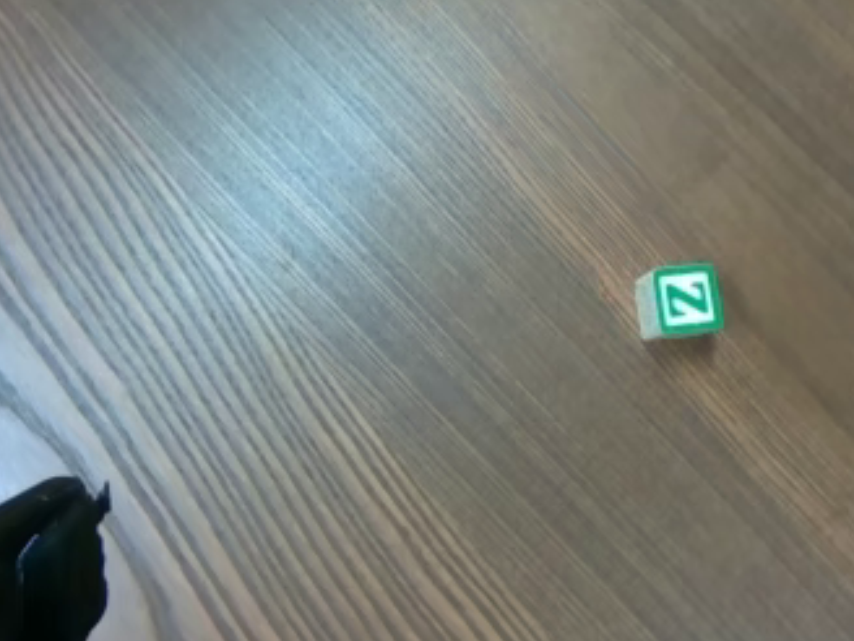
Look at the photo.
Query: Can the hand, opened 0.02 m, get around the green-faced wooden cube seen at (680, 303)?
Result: No.
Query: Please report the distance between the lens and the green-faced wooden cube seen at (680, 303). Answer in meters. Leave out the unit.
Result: 0.382
